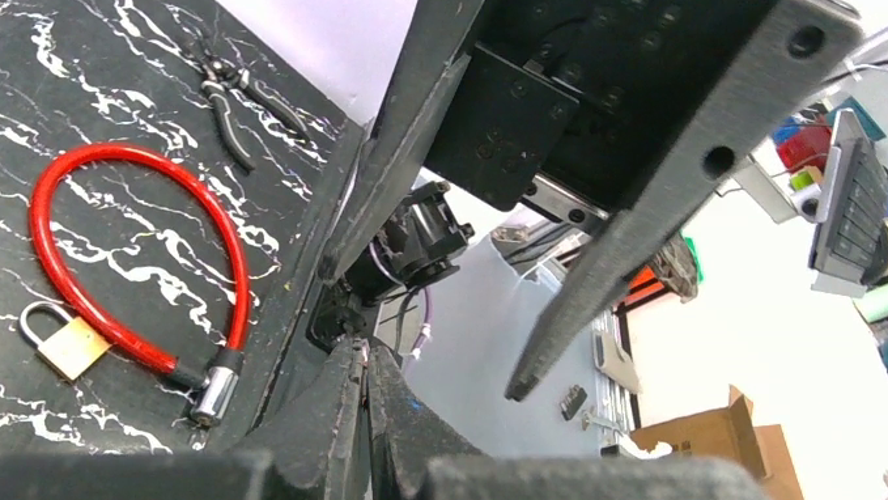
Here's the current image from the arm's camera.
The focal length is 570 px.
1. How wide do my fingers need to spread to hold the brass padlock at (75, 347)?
35 mm
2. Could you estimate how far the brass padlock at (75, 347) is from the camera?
385 mm
